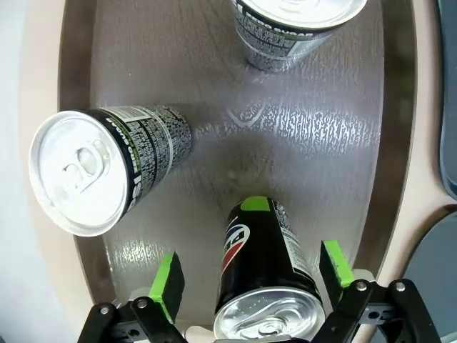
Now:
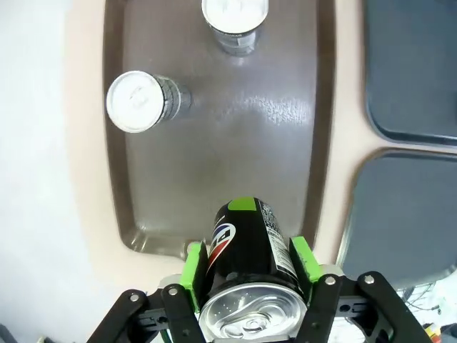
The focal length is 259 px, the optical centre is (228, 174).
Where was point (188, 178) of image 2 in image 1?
[188, 251]
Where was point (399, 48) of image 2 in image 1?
out of view
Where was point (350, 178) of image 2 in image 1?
[405, 248]
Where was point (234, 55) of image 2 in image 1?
[265, 71]
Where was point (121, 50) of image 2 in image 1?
[90, 59]
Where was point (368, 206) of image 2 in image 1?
[417, 278]
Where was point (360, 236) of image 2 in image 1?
hidden
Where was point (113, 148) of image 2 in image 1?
hidden
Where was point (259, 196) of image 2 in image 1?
hidden
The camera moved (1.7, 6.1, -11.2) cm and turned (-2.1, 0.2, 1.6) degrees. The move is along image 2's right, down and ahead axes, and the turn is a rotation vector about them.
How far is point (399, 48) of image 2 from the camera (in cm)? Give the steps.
Same point in image 1: out of view, so can't triangulate
Estimated depth ≈ 27.1 cm
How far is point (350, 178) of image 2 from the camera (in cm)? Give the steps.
Same point in image 1: (405, 248)
Lens distortion: too large to triangulate
Estimated depth ≈ 33.8 cm
